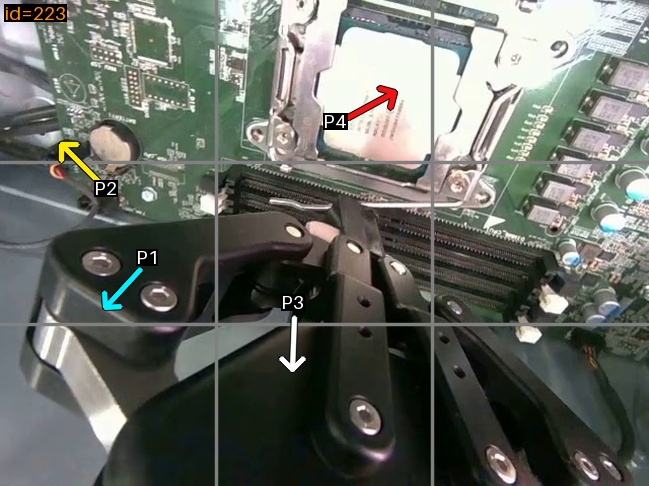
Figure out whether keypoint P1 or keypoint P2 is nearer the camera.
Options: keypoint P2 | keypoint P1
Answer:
keypoint P1
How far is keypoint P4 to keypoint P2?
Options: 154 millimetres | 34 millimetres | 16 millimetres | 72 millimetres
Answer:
154 millimetres
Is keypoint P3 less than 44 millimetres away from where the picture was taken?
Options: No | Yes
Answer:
No
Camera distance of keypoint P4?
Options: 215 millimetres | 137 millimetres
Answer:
137 millimetres
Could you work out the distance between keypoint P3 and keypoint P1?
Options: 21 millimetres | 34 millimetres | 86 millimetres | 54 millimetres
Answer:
34 millimetres
